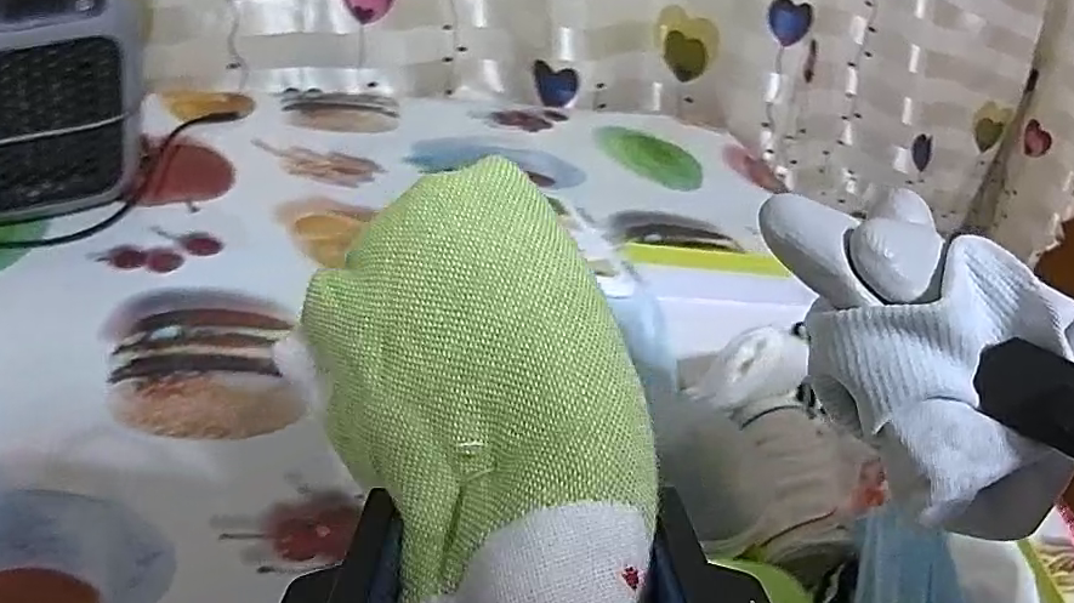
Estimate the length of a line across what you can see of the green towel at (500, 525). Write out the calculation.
True span ≈ 3.7 cm
Endpoints: (404, 548), (656, 490)
Apparent span = √((656 − 404)² + (548 − 490)²) = 259 px
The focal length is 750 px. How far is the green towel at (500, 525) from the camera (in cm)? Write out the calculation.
Depth = focal length × true span ÷ apparent span = 750 × 3.7 ÷ 259 = 10.7 cm
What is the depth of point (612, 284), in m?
0.306
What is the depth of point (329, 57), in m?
0.568
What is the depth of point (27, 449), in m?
0.250
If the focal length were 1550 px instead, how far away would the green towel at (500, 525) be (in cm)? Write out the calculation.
Depth = focal length × true span ÷ apparent span = 1550 × 3.7 ÷ 259 = 22.1 cm
